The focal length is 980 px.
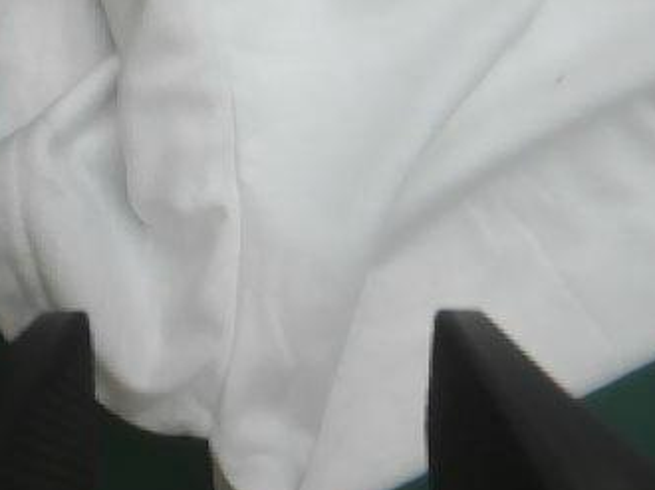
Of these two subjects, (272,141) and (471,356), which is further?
(272,141)

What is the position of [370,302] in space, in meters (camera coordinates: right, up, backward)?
(0.012, -0.017, -0.297)

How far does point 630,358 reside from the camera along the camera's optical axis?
308 millimetres

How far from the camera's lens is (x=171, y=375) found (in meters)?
0.251

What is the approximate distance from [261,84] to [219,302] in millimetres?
68

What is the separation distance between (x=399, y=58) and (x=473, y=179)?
43mm

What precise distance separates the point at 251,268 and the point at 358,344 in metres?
0.054

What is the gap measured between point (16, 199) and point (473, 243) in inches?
5.26

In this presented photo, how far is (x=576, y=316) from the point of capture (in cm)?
30.5

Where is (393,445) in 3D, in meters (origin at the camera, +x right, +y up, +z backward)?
(0.019, -0.058, -0.299)

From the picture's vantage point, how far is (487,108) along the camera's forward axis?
0.973 ft

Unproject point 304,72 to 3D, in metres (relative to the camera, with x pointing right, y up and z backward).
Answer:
(-0.007, 0.051, -0.288)

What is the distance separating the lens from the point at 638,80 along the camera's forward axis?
30.1cm

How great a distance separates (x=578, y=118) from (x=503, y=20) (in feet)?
0.122

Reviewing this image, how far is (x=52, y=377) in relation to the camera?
0.099m

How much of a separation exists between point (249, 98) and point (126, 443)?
107mm

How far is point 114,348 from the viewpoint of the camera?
0.254 meters

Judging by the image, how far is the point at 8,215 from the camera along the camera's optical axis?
257 mm

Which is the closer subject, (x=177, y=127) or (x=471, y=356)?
(x=471, y=356)

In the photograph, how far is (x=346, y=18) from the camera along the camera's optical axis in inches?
11.36
